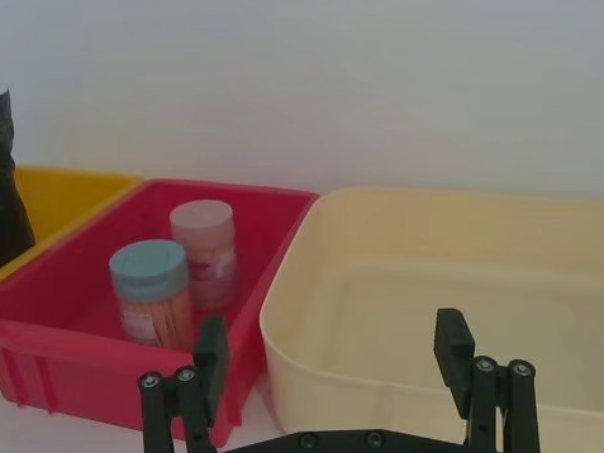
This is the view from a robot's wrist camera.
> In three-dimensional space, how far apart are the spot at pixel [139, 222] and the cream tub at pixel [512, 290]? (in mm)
349 millimeters
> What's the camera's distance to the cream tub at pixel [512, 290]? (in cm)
44.2 centimeters
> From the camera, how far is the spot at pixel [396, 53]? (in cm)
47.6 centimeters
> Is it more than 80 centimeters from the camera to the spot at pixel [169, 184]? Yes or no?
No
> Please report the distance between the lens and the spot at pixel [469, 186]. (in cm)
51.7 centimeters
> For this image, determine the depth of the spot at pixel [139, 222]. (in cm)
48.0 centimeters
